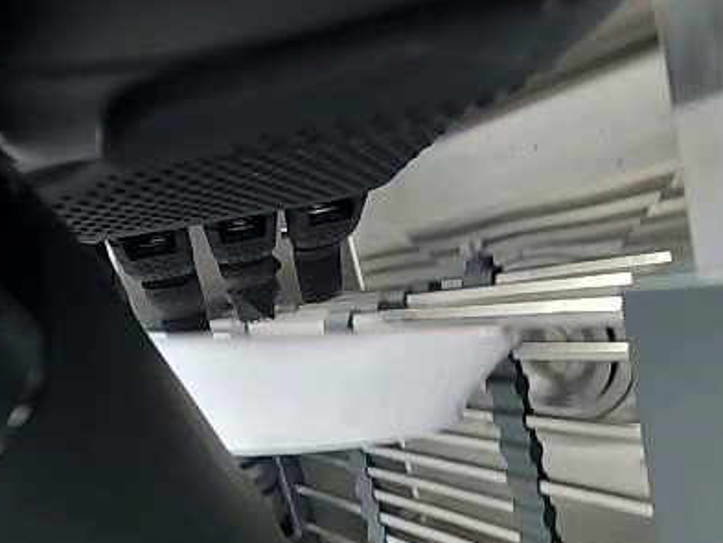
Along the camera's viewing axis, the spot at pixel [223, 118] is 0.062 m out.
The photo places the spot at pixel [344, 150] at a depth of 0.078 m.
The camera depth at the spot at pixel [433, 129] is 0.080 m.
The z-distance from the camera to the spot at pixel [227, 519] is 0.061 m.
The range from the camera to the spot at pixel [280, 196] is 0.086 m.
